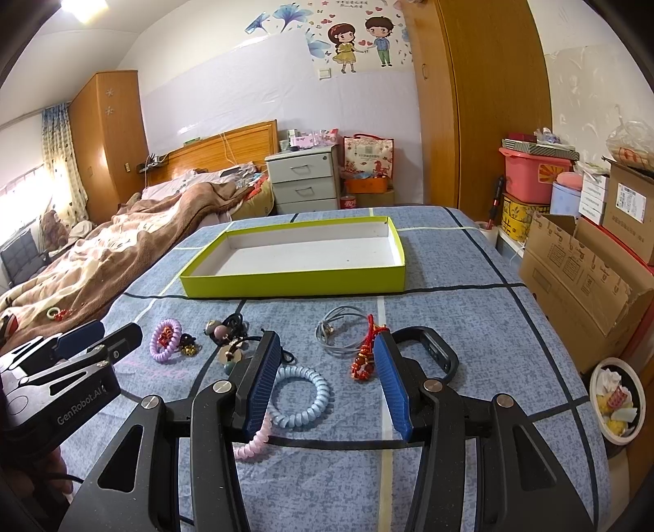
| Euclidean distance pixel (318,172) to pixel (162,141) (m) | 1.8 |
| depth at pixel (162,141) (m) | 1.8 |
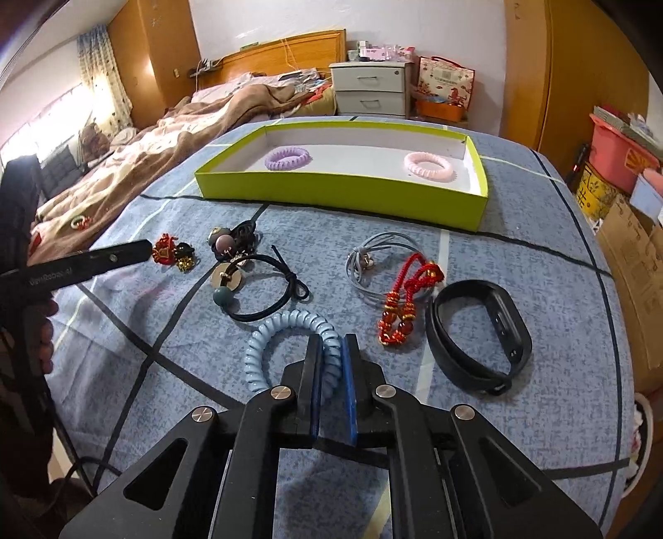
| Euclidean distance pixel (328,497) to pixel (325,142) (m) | 0.4 |
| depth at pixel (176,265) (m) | 0.2 |
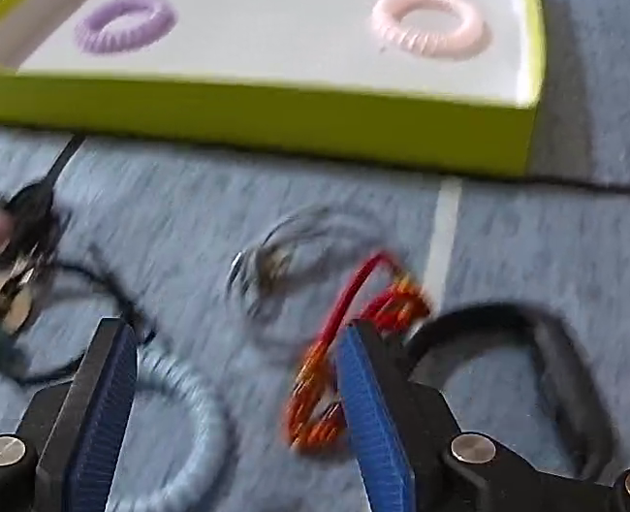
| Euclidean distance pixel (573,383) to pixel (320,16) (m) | 0.2 |
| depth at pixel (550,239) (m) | 0.2 |
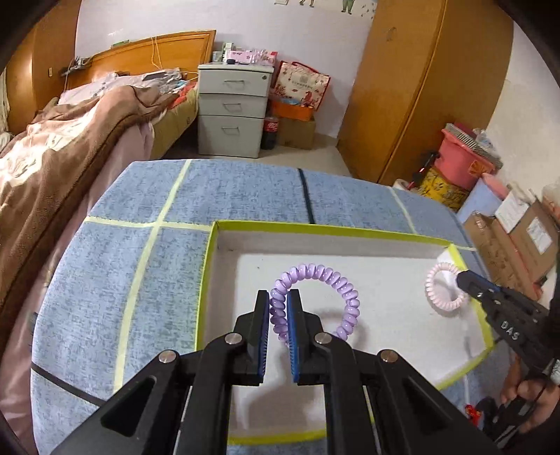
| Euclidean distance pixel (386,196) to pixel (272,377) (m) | 0.3 |
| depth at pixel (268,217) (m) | 0.2 |
